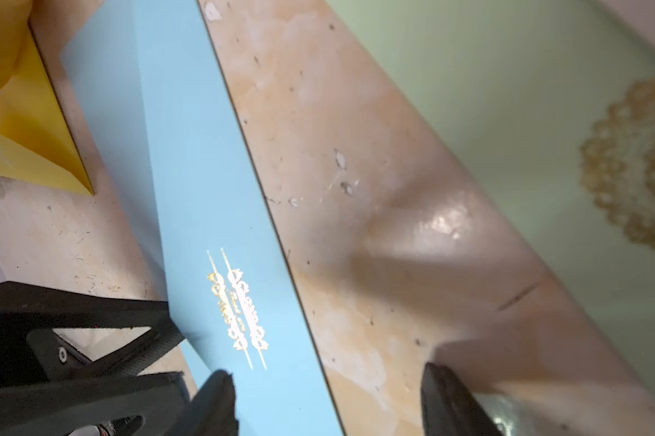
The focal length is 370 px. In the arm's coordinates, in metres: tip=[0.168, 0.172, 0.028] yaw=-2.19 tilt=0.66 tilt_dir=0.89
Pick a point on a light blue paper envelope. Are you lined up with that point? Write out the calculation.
Light blue paper envelope: pixel (140, 57)
Going straight down, the gripper lands at: (373, 338)
Offset right in the image ≈ -0.099 m
Offset up in the image ≈ 0.065 m
Image right, in the arm's axes = (cos(yaw), sin(yaw)) = (cos(-2.19), sin(-2.19)) = (-0.580, -0.814)
Image up, in the arm's axes = (-sin(yaw), cos(yaw)) = (0.814, -0.580)
Move = offset right · image right + offset up · image up = -0.099 · (-0.580, -0.814) + 0.065 · (0.814, -0.580) = (0.110, 0.043) m
New position = tip + move = (0.168, 0.172) + (0.110, 0.043) = (0.278, 0.215) m
Distance to move = √(0.110² + 0.043²) = 0.118 m
Lined up (within 0.02 m)? 0.118 ≥ 0.02, so no
